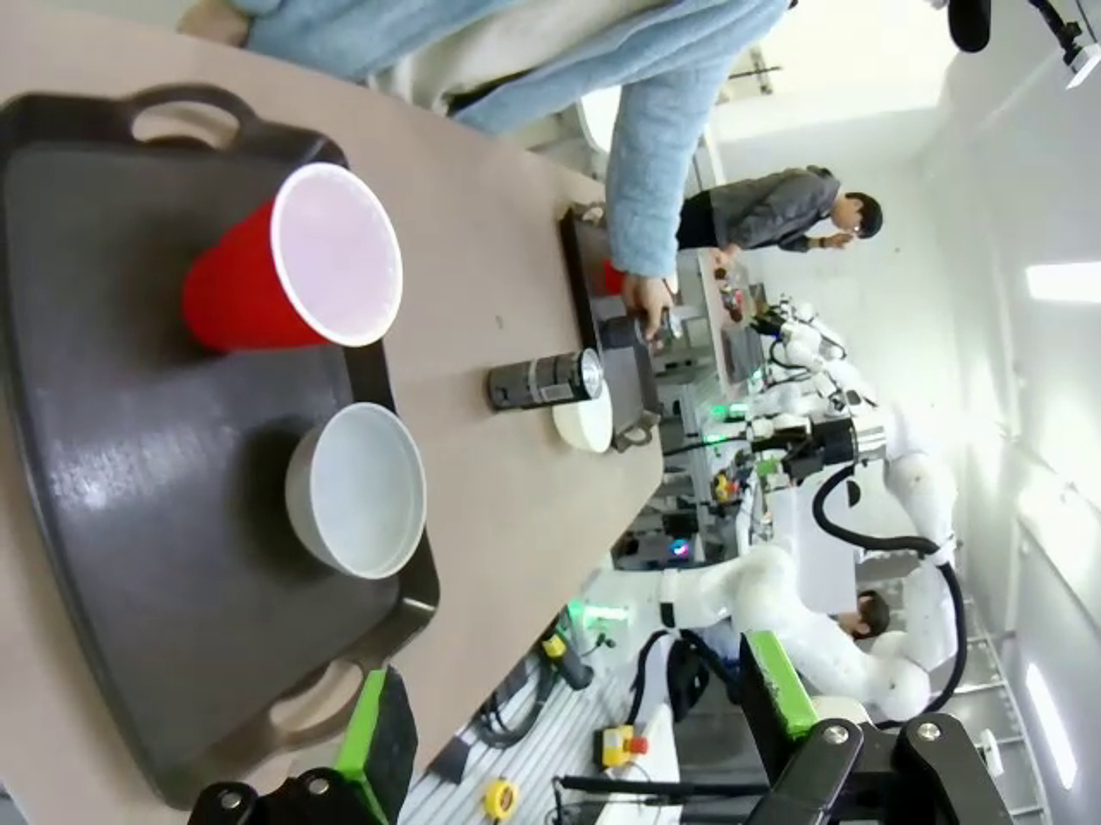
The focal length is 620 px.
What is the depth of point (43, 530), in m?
0.236
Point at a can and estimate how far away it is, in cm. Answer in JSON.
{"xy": [556, 378], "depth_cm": 60.0}
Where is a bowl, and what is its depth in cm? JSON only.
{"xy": [356, 490], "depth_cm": 42.0}
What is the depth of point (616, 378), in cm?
97.8
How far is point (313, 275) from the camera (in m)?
0.332
